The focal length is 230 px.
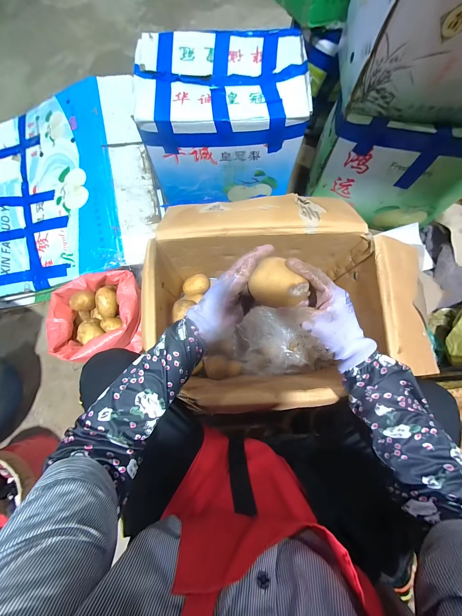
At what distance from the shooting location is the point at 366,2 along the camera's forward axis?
0.462m

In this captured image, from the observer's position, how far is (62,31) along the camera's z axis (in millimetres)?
1082

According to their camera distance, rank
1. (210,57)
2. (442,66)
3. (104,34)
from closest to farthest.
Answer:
(442,66)
(210,57)
(104,34)

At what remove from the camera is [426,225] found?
82.0 centimetres

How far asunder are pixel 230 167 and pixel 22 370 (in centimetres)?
96.7

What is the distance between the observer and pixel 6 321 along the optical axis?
87.0 centimetres

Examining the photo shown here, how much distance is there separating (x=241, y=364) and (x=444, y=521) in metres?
0.464

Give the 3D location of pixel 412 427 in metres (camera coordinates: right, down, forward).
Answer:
(0.223, 0.147, 0.282)

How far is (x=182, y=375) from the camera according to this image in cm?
33.6

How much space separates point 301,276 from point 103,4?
69.36 inches

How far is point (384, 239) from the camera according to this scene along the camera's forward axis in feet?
1.562

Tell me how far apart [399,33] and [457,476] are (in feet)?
2.382

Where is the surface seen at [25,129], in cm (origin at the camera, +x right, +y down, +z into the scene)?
(-76.0, -66.3, 85.1)

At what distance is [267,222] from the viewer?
48.4cm

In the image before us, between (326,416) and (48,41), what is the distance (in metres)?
1.934

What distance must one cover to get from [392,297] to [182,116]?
2.120 ft

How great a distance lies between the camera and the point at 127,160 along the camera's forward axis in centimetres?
79.1

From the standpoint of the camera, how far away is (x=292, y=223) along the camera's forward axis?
1.557ft

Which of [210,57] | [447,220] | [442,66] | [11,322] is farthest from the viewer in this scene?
[11,322]

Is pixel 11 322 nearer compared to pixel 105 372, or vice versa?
pixel 105 372

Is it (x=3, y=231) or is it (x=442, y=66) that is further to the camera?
(x=3, y=231)

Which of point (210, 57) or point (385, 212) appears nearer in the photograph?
point (210, 57)

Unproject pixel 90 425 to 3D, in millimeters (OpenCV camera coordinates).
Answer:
(-174, 146, 284)
